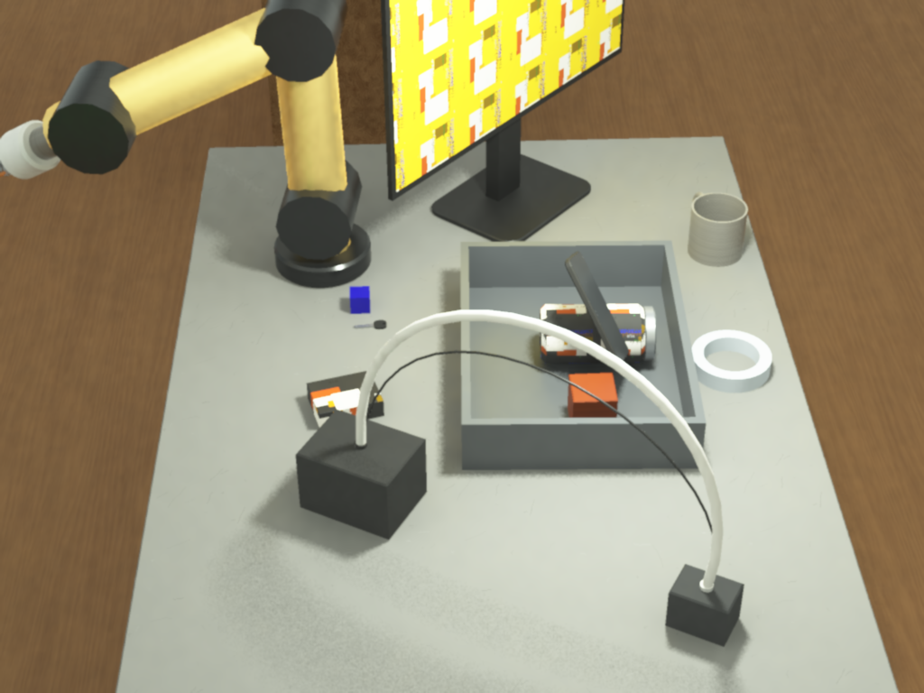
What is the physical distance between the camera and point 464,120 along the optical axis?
7.679 feet

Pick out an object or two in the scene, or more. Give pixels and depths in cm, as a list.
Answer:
- monitor (485, 94): 235.7 cm
- block (360, 300): 229.3 cm

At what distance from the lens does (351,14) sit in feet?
11.376

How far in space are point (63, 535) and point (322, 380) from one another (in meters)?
0.958

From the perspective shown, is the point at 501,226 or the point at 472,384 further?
the point at 501,226

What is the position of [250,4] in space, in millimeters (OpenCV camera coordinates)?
(-593, -960, 4571)

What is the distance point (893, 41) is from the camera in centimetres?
437.0

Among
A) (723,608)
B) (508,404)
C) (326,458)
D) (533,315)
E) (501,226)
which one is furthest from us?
(501,226)

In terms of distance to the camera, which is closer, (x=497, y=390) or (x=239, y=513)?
(x=239, y=513)

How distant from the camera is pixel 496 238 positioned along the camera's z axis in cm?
244.1

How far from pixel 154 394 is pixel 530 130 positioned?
127.9 centimetres

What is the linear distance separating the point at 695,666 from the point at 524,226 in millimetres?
873

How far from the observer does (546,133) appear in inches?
157.43

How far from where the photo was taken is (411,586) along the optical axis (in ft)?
6.191

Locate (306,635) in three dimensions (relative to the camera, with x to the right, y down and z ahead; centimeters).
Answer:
(-17.5, 32.4, 182.8)

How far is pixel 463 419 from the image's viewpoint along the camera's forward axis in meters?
2.008

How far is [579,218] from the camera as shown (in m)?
2.499

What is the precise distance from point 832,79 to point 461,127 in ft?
6.978
